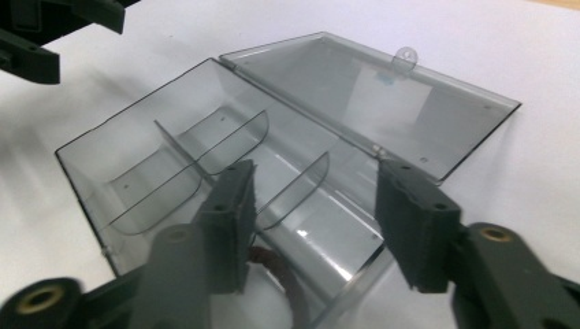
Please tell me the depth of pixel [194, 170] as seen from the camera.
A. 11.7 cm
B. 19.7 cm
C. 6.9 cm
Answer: B
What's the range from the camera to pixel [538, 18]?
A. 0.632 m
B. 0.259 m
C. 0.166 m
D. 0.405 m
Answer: B
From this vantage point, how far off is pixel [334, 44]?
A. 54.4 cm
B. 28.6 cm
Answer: B
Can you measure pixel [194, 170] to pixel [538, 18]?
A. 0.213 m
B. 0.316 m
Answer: B
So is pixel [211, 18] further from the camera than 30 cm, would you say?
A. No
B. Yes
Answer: B
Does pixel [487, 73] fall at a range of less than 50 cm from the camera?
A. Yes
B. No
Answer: A
